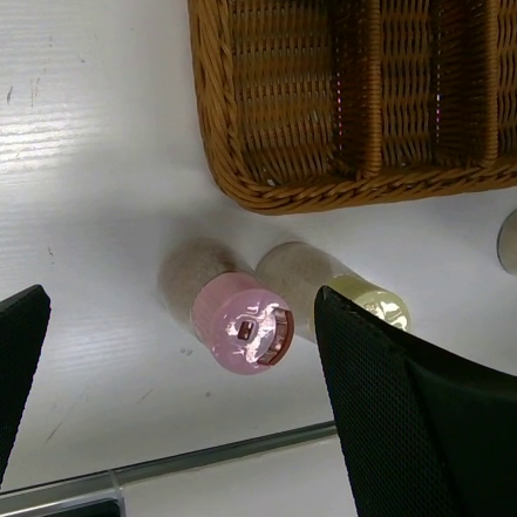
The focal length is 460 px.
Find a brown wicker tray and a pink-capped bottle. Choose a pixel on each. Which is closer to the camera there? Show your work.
Brown wicker tray: at (349, 92), depth ≈ 30.3 cm
Pink-capped bottle: at (213, 294), depth ≈ 24.0 cm
Comparison: 24.0 < 30.3
Closer to the camera: pink-capped bottle
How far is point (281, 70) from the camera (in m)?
0.32
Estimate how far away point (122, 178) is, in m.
0.31
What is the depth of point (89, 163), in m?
0.30
